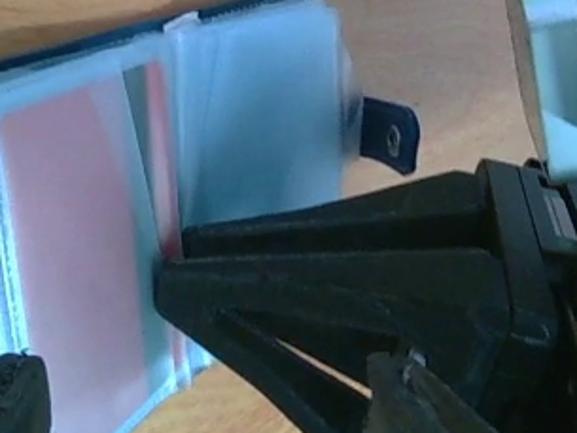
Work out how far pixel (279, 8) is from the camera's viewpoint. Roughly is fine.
8 inches
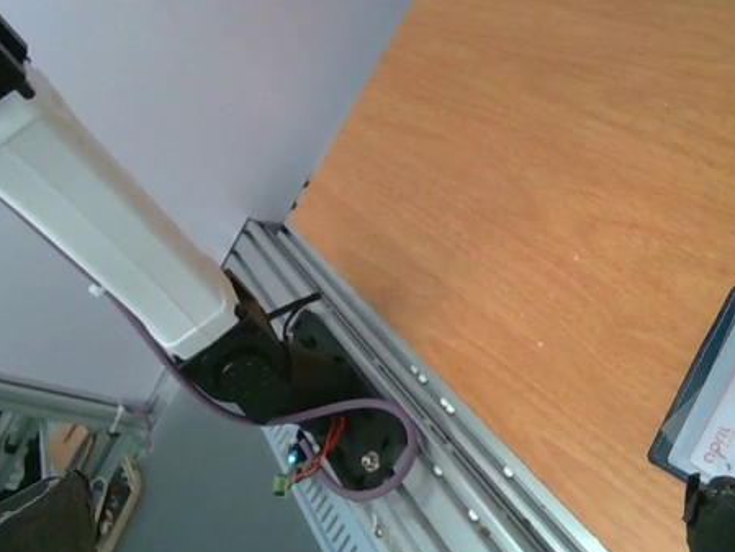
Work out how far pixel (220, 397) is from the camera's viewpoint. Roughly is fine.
18 inches
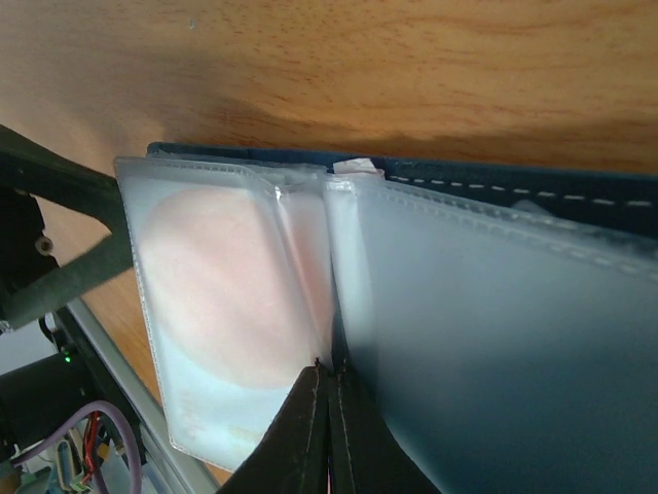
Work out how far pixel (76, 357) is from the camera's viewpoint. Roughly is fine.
13 inches
